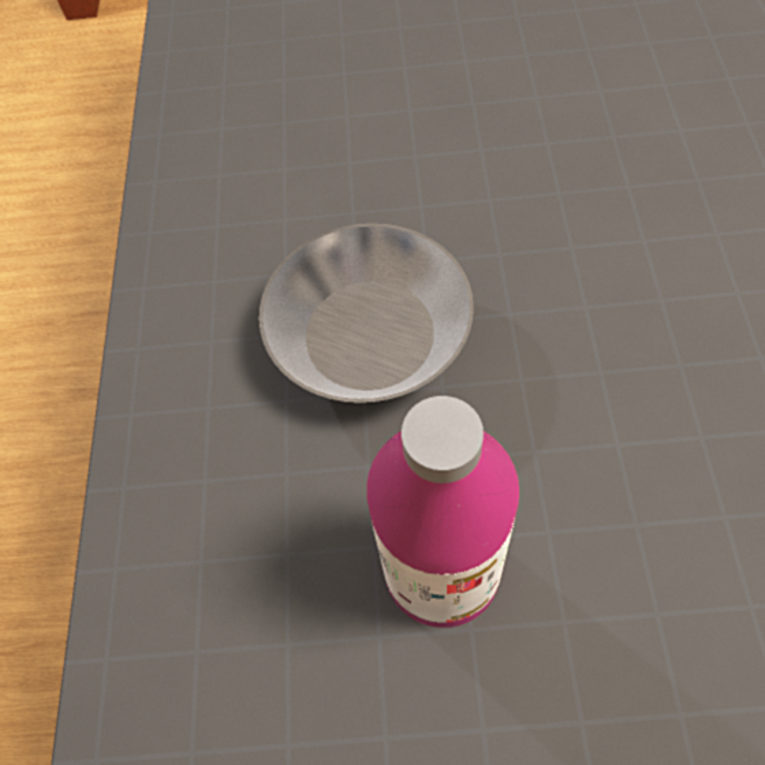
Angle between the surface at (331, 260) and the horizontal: 54 degrees
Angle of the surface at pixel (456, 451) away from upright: 90 degrees
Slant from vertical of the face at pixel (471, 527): 28 degrees
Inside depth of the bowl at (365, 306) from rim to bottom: 3.2 cm
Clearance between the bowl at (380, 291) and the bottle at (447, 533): 6.3 cm
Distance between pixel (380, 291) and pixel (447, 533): 25.9 cm
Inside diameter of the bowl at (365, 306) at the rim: 13.1 cm
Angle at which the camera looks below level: 61 degrees
